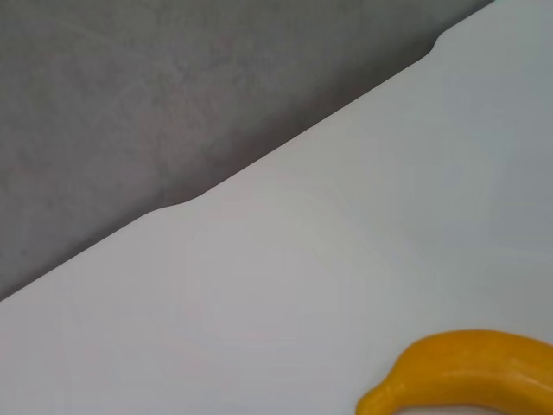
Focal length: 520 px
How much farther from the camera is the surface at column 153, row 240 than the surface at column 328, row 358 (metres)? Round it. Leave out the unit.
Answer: 0.13
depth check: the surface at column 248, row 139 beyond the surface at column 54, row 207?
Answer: Yep
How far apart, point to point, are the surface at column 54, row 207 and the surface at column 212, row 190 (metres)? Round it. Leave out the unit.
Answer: 0.14
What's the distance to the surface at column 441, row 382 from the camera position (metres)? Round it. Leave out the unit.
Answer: 0.27
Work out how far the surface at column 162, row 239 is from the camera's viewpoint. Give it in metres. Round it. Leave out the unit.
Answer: 0.46
